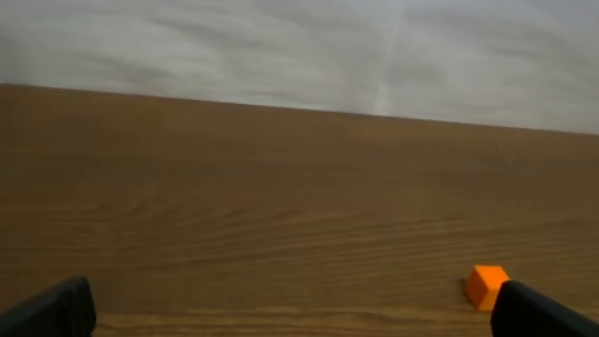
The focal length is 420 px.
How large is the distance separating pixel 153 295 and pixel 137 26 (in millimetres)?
396

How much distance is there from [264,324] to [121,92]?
44.4 centimetres

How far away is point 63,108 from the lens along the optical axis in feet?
1.758

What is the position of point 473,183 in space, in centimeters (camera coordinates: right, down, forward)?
(22.5, 1.9, 54.4)

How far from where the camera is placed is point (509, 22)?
63.9 centimetres

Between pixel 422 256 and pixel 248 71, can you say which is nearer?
pixel 422 256

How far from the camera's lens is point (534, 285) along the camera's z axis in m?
0.394

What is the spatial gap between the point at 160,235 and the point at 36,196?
12.8 cm

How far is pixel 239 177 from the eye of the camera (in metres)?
0.467

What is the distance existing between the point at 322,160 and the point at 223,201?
158 millimetres

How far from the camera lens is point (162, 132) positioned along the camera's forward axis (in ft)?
1.713

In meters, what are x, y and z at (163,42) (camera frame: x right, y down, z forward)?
(-0.192, -0.178, 0.575)

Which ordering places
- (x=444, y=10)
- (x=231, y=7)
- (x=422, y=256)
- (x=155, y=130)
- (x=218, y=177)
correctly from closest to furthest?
(x=422, y=256)
(x=218, y=177)
(x=155, y=130)
(x=231, y=7)
(x=444, y=10)

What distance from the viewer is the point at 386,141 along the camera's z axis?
0.610 meters

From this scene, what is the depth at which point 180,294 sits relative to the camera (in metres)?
0.316

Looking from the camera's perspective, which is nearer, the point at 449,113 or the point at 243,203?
the point at 243,203

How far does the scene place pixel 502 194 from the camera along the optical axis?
53.3 cm
